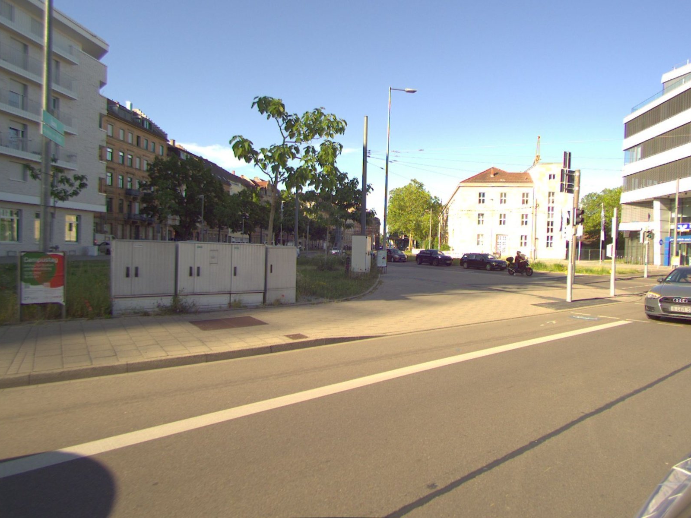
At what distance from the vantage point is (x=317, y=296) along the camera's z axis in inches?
442

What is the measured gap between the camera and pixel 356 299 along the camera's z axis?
37.7 ft

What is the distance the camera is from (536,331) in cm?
860

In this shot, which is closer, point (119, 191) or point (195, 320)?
point (195, 320)

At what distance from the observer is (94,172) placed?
37.4m

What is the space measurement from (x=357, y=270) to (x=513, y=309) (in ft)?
24.9

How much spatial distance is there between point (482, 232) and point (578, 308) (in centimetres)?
6458

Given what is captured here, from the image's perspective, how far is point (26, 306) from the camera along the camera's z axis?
7332 mm

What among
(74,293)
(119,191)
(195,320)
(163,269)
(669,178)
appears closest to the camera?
(195,320)

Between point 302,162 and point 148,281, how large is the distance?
5590 millimetres

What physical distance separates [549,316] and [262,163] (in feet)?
26.8

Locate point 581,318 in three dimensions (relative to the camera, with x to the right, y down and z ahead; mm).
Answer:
(5701, 1386, 10426)

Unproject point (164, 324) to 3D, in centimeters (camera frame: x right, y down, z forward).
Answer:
(-313, 110, 739)

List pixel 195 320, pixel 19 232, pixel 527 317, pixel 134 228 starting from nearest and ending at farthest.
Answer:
pixel 195 320 < pixel 527 317 < pixel 19 232 < pixel 134 228

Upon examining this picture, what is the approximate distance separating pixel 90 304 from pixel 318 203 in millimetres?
15443

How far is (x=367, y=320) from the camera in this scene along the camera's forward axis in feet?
29.7

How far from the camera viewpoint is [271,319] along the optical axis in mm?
8453

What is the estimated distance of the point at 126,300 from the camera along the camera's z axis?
834 cm

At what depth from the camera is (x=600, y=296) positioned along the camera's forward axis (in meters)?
15.8

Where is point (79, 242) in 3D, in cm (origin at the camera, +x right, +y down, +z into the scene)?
(-2291, -140, 3671)

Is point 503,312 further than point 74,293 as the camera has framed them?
Yes

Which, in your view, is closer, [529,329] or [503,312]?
[529,329]

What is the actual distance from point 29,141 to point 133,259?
1198 inches
